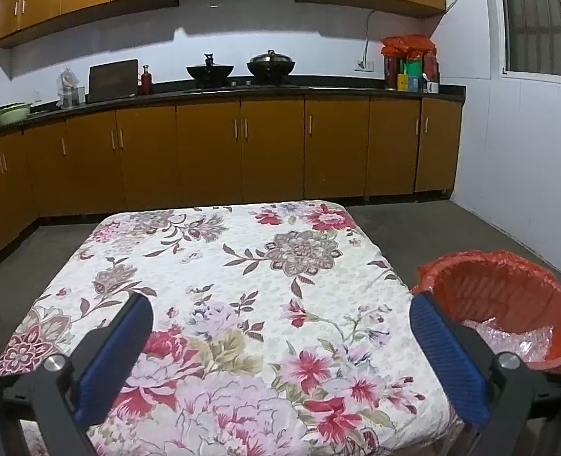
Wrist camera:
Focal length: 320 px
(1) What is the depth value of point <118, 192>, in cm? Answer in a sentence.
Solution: The distance between the lens and point <118, 192> is 179.6 centimetres.
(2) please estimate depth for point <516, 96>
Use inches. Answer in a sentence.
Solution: From where the picture was taken, point <516, 96> is about 53.1 inches away.
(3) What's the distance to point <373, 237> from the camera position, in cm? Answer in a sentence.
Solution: Looking through the camera, point <373, 237> is about 167.3 centimetres away.
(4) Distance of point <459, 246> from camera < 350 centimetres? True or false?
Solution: True
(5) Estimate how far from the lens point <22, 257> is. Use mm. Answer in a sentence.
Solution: The distance between the lens and point <22, 257> is 1426 millimetres.
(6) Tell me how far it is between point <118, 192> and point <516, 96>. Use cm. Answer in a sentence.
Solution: The direct distance between point <118, 192> and point <516, 96> works out to 252.2 centimetres.
